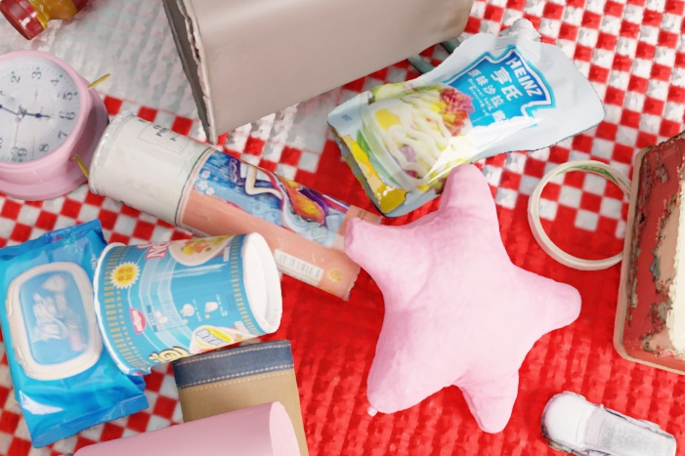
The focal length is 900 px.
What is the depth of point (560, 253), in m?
0.68
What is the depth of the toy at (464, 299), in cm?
62.7
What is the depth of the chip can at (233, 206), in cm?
67.9
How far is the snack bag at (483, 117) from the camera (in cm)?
69.2
